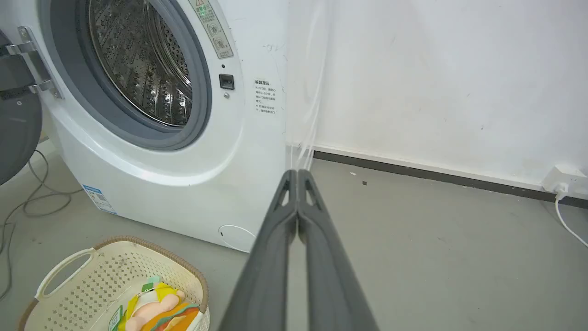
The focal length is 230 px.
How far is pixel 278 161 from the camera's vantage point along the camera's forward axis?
386 millimetres

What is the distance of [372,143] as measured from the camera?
885 millimetres

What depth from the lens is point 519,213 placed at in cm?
78.3

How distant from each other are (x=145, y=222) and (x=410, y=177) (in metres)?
0.96

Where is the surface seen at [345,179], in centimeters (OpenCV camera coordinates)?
(20.9, 6.1, 90.1)

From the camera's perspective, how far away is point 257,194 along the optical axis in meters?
0.45

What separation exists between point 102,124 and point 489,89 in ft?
3.49

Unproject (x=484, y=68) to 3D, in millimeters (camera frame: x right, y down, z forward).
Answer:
(579, -286, 659)

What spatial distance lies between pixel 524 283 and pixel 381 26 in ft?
2.74

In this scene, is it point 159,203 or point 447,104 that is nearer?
point 159,203

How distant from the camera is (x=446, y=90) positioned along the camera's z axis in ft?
2.36

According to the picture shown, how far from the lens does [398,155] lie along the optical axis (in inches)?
34.97

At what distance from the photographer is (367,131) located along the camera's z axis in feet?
2.84

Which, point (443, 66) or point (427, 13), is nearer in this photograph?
point (427, 13)

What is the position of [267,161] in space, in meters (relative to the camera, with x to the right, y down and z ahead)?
(-0.045, -0.005, 0.392)

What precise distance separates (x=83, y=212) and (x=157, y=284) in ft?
1.52

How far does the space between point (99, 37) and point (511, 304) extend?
3.835 feet

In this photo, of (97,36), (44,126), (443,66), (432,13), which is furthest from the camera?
(443,66)

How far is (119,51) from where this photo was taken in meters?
0.53

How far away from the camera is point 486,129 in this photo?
2.469ft

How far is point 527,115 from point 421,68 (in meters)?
0.38

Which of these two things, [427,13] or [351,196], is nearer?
[427,13]

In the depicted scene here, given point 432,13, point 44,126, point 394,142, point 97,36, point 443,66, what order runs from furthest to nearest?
point 394,142, point 443,66, point 432,13, point 44,126, point 97,36
